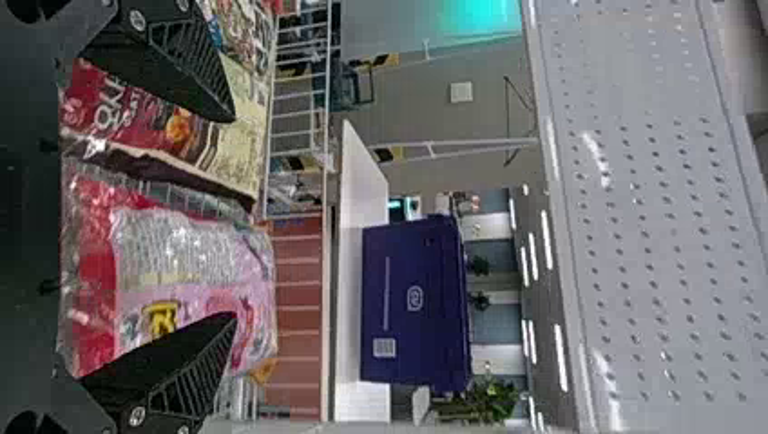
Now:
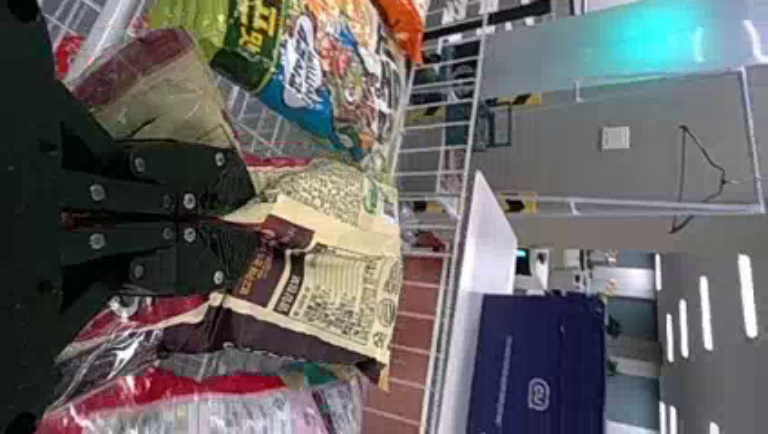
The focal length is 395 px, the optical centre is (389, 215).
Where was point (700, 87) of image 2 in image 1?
[518, 46]
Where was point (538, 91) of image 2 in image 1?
[395, 52]
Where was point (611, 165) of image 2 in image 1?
[458, 115]
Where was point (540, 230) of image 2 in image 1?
[407, 176]
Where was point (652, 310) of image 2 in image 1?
[511, 247]
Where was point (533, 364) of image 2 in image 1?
[407, 274]
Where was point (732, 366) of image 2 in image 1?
hidden
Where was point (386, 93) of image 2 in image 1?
[260, 35]
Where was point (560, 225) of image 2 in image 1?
[422, 167]
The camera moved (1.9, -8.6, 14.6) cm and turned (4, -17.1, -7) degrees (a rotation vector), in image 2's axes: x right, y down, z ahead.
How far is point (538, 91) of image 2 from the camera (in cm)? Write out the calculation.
Same point in image 1: (395, 52)
Lens distortion: small
Corrected for the turn = (395, 52) rotated by (-4, 17.1, 7) degrees = (534, 85)
Parallax in y = 85 - 91 = -6 px, too small to triangulate
Estimated depth: about 224.1 cm
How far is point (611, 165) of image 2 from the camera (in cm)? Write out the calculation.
Same point in image 1: (458, 115)
Lens distortion: small
Corrected for the turn = (458, 115) rotated by (-4, 17.1, 7) degrees = (600, 152)
Parallax in y = 152 - 165 = -13 px
Pixels from centre = 152 - 215 = -63 px
Depth = (focal length * move down - pixels from centre * move ahead) / parallax = (395 * (-8.6) - (-63) * 14.6) / (-13) = (-3397 - (-919.8)) / (-13) = -2477.2 / (-13) = 190.6 cm
